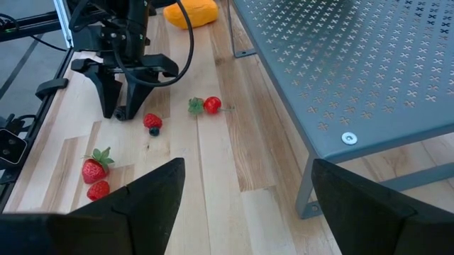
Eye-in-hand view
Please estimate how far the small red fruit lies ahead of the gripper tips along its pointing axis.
24.0cm.

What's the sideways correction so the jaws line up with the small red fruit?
Left: 3.6cm.

